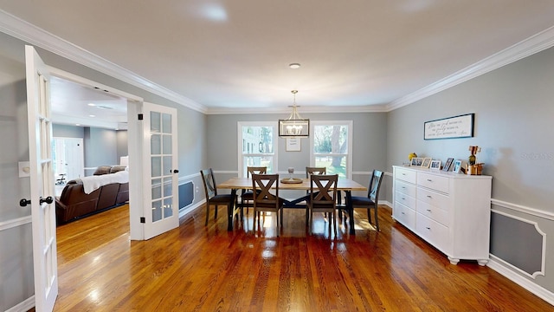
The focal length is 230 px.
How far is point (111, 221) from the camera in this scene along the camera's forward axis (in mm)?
4258

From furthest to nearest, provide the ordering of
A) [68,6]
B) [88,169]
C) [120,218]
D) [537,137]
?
[88,169] > [120,218] > [537,137] > [68,6]

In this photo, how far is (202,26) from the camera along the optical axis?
1.87 m

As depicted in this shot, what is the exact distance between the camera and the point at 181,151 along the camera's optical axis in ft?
15.0

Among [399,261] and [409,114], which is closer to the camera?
[399,261]

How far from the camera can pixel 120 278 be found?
2408 millimetres

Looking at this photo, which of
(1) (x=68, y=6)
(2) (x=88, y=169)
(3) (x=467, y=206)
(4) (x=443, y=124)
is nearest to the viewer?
(1) (x=68, y=6)

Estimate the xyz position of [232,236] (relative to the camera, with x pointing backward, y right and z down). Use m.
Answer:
(-3.53, -0.68, 1.23)

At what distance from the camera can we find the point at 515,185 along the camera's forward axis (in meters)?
2.37

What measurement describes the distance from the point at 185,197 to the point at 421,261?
162 inches

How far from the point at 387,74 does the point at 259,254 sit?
2920mm

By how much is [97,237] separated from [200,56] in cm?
315

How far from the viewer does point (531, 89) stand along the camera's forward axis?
7.28 feet

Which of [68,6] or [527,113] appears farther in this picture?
[527,113]

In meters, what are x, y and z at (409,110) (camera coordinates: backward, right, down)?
(-4.46, 2.56, -0.88)

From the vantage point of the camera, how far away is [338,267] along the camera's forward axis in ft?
8.63

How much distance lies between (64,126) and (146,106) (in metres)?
6.60

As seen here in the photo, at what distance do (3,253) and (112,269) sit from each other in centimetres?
100

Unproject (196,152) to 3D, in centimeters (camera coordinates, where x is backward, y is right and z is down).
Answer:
(-525, -183, -7)

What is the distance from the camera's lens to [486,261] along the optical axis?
2652mm

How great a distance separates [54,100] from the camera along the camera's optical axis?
4.75 m

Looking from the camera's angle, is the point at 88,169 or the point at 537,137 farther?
the point at 88,169

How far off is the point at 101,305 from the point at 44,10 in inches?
93.9
